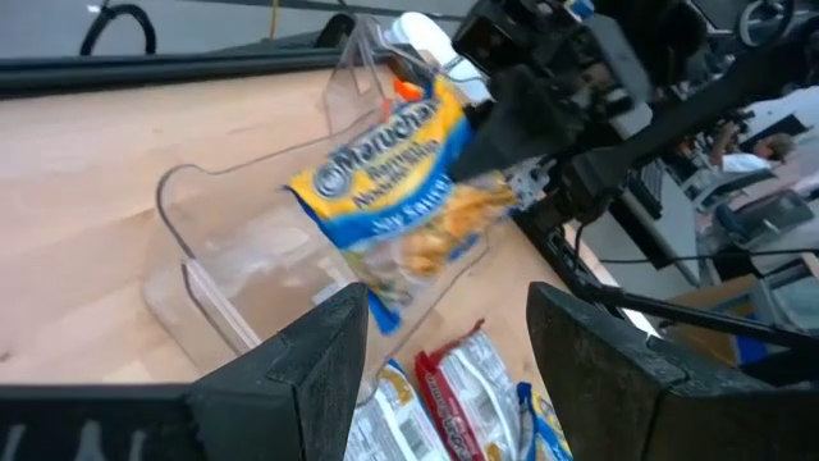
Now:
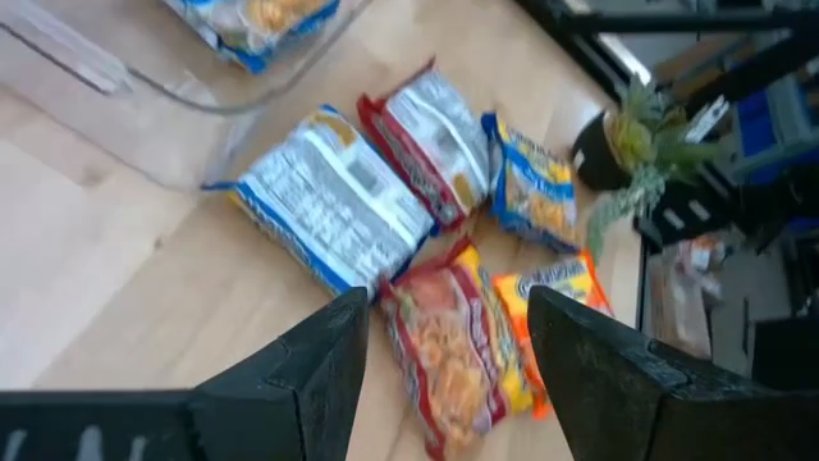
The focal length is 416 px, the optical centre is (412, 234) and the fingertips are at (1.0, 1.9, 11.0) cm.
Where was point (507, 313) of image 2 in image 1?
out of view
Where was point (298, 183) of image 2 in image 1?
[358, 440]
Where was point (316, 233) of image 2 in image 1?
out of view
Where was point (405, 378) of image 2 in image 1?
out of view
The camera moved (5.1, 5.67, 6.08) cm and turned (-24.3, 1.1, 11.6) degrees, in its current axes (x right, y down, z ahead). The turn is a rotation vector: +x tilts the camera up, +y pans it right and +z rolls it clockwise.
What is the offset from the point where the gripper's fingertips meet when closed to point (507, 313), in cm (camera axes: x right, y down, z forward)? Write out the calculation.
Match in image 1: out of view, so can't triangulate
Depth ≈ 32.6 cm
Right of the camera = (x − centre x) × depth / focal length = (507 − 412) × 32.6 / 416 = 7.4 cm
Down from the camera = (y − centre y) × depth / focal length = (313 − 234) × 32.6 / 416 = 6.2 cm
Offset = (right, down, depth) − fingertips = (7.4, 6.2, 32.6) − (1.0, 1.9, 11.0) = (6.4, 4.3, 21.6) cm
Between the fingers? no
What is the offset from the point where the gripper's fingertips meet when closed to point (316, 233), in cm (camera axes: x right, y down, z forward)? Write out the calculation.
Match in image 1: out of view, so can't triangulate
Depth ≈ 26.3 cm
Right of the camera = (x − centre x) × depth / focal length = (316 − 412) × 26.3 / 416 = -6.1 cm
Down from the camera = (y − centre y) × depth / focal length = (233 − 234) × 26.3 / 416 = -0.1 cm
Offset = (right, down, depth) − fingertips = (-6.1, -0.1, 26.3) − (1.0, 1.9, 11.0) = (-7.1, -2.0, 15.3) cm
Between the fingers? no
